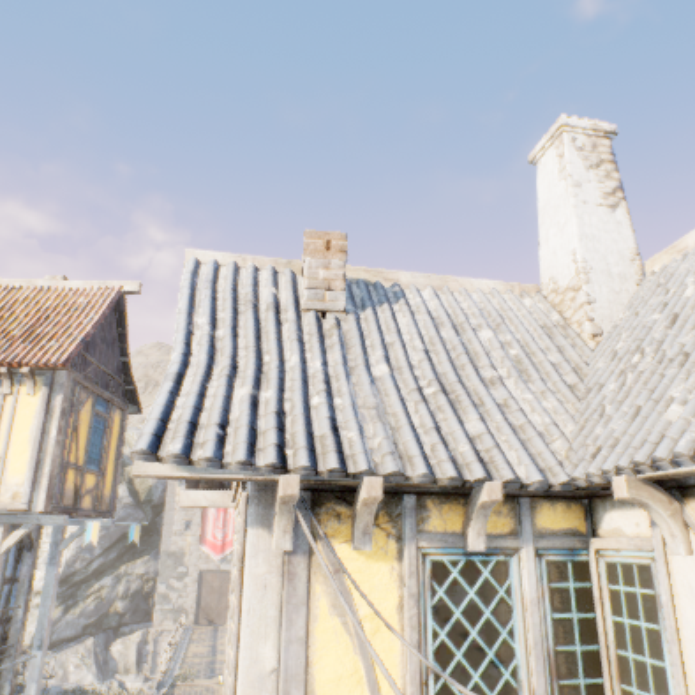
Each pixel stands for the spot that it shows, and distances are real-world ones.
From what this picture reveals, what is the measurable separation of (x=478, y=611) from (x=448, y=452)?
4.46ft

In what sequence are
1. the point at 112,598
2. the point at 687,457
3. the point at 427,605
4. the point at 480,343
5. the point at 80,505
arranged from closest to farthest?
1. the point at 687,457
2. the point at 427,605
3. the point at 480,343
4. the point at 80,505
5. the point at 112,598

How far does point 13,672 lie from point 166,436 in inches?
511

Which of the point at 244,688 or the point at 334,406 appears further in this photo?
the point at 334,406

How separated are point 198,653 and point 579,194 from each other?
33613 millimetres

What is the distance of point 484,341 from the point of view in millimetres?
6830

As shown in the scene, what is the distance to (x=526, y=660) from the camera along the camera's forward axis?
4700 mm

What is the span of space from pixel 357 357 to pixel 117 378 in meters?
11.6

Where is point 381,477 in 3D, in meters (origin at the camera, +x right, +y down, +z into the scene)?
(0.27, 1.02, 4.42)

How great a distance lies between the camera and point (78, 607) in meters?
41.1

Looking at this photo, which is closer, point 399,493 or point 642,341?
point 399,493

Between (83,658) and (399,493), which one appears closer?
(399,493)

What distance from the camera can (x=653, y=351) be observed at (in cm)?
542

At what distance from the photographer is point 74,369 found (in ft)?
42.8

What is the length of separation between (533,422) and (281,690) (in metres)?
3.24

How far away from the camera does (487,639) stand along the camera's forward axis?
4.69 metres

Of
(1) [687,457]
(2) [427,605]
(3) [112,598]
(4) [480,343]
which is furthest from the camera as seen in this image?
(3) [112,598]

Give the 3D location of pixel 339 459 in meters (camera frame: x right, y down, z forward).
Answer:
(-0.06, 0.89, 4.45)

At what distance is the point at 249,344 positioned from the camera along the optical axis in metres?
5.82

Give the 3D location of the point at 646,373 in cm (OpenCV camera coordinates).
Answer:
(271, 24, 513)

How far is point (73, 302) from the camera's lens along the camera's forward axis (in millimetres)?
14457

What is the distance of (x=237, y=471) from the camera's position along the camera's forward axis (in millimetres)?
4369

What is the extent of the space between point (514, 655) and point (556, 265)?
5178 millimetres
